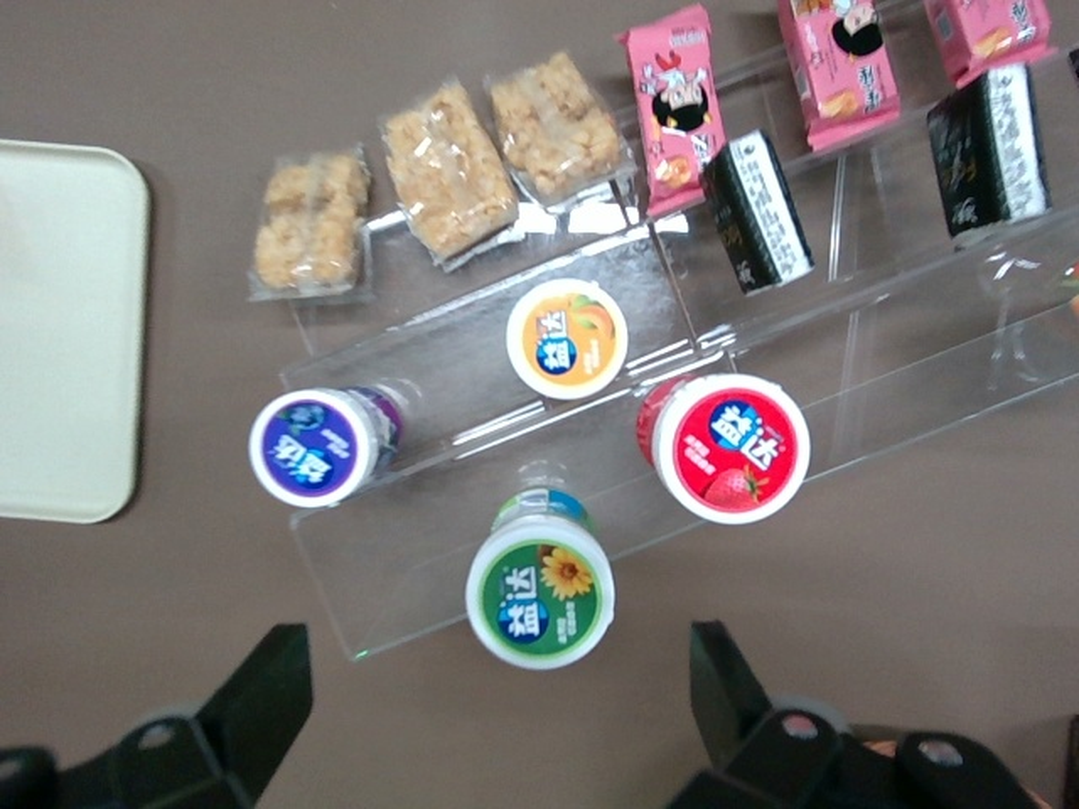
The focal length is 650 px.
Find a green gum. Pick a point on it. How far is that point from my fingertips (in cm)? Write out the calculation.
Where the fingertips would meet: at (506, 628), depth ≈ 15.5 cm
Green gum: at (540, 594), depth ≈ 23.7 cm
Ahead = object depth − fingertip depth = 23.7 − 15.5 = 8.2 cm
Right of the fingertips ≈ 0.7 cm
Down from the fingertips ≈ 1.5 cm
Distance = √(ahead² + right² + down²) = √(8.2² + 0.7² + 1.5²) = 8.4 cm
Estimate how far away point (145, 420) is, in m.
0.470
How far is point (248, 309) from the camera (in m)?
0.465
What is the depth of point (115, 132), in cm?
45.8
